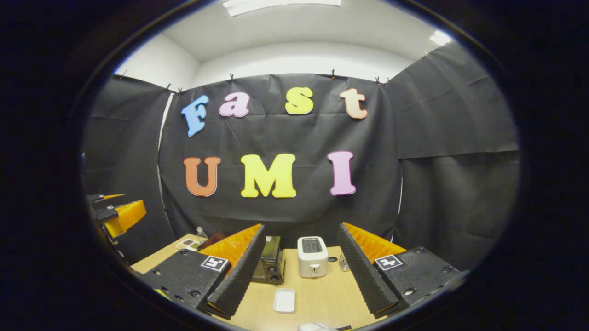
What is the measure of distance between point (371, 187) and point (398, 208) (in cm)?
30.3

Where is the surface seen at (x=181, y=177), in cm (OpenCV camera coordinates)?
(-80.2, 6.6, 80.4)

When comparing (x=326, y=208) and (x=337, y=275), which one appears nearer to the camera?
(x=337, y=275)

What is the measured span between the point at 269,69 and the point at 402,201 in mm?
1555

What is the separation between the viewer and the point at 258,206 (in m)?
0.85

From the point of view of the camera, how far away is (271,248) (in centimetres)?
51.6

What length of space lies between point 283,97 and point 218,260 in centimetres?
106.8

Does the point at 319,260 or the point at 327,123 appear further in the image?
the point at 327,123

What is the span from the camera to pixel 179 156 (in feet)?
2.48

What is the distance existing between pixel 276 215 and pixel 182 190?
0.69m

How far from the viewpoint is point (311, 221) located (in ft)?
2.75

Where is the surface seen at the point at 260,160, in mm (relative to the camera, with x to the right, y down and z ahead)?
(-220, -61, 892)

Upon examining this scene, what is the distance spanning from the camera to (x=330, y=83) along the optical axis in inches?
37.10

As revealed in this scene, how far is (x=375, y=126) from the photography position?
0.89 meters

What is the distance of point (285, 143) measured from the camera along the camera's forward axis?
90.4 centimetres

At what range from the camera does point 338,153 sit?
2.883ft

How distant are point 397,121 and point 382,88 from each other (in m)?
0.39

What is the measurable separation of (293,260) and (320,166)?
64.2 centimetres

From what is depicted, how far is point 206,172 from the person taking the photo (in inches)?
32.54

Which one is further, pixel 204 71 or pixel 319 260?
pixel 204 71

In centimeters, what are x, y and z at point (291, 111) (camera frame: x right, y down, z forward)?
(-2.7, -43.5, 92.3)
